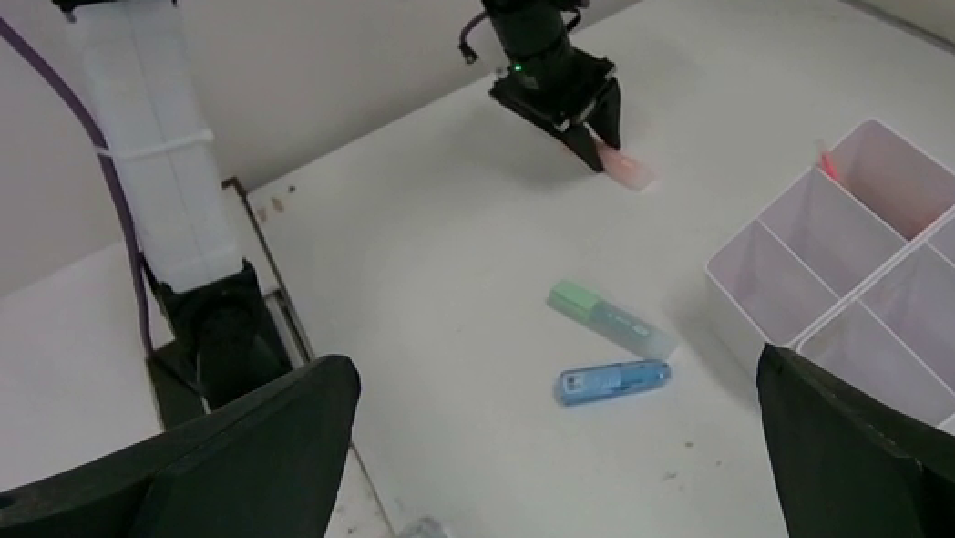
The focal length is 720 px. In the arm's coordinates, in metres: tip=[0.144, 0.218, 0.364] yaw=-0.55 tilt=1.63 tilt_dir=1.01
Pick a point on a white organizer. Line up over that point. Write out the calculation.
White organizer: at (939, 303)
Going straight down, the gripper lands: below the image
Gap right in the image ≈ 0.195 m
Gap up in the image ≈ 0.211 m
Image right, in the arm's axes = (cos(yaw), sin(yaw)) = (cos(-0.55), sin(-0.55)) = (0.853, -0.523)
Image up, in the arm's axes = (-sin(yaw), cos(yaw)) = (0.523, 0.853)
Move = gap right × image right + gap up × image up = 0.195 × (0.853, -0.523) + 0.211 × (0.523, 0.853) = (0.277, 0.078) m
New position = tip + move = (0.144, 0.218) + (0.277, 0.078) = (0.421, 0.296) m
Length of the move = √(0.277² + 0.078²) = 0.288 m
Lined up to begin with (within 0.02 m)? 0.288 ≥ 0.02, so no
